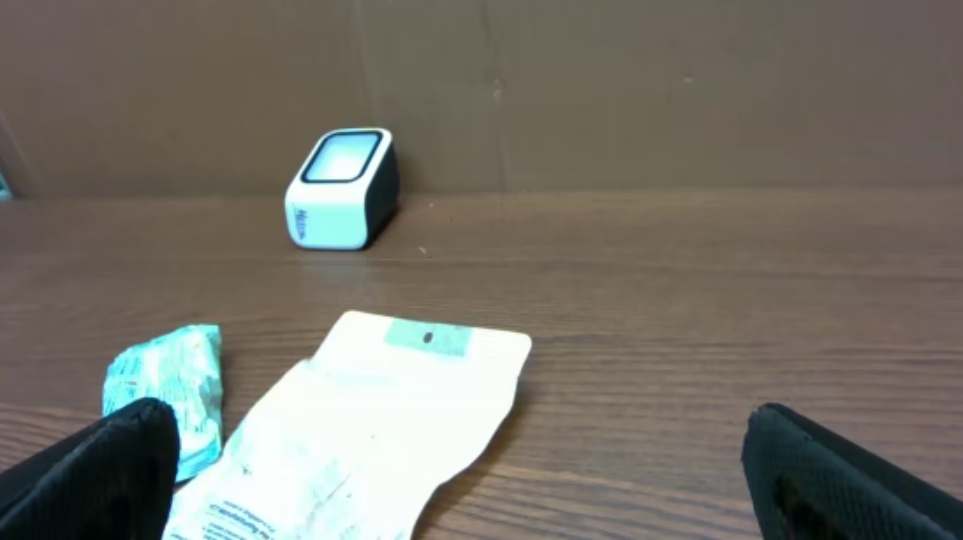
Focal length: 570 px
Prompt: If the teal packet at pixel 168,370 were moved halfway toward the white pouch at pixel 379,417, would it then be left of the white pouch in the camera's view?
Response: yes

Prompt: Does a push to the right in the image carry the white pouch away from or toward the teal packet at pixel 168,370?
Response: away from

